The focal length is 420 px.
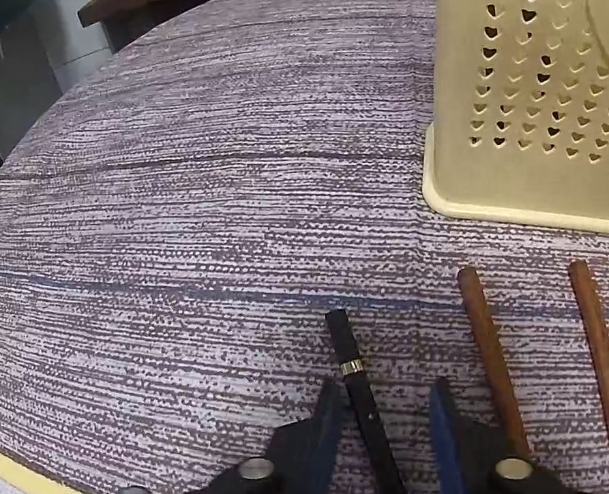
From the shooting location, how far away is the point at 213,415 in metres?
0.130

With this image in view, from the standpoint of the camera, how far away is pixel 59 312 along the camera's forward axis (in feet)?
0.555

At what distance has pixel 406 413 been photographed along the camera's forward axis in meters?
0.118

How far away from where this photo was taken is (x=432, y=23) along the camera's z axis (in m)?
0.266

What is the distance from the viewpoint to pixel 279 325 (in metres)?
0.145

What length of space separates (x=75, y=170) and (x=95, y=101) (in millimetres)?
82

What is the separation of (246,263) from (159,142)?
10.8cm

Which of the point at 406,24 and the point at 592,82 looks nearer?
the point at 592,82

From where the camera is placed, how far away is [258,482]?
72mm

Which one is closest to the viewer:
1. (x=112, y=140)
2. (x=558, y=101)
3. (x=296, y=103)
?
(x=558, y=101)

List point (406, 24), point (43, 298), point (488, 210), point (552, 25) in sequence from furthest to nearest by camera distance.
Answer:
point (406, 24), point (43, 298), point (488, 210), point (552, 25)

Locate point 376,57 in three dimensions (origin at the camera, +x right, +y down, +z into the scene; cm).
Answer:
(4.1, -12.0, 24.2)

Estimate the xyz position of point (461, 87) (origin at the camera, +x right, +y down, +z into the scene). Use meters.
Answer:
(0.045, -0.050, 0.115)

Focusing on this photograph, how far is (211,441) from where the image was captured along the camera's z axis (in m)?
0.125

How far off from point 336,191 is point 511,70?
91mm

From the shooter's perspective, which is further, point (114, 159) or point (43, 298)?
point (114, 159)

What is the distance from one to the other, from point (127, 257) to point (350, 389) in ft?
0.379

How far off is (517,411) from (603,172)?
0.091 m

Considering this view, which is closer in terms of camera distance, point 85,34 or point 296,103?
point 296,103

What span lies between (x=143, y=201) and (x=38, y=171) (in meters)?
0.116

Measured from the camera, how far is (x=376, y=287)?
14.6 centimetres

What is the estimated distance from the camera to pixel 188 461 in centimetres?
12.2

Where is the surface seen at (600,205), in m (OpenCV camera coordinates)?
(0.114, -0.019, 0.134)
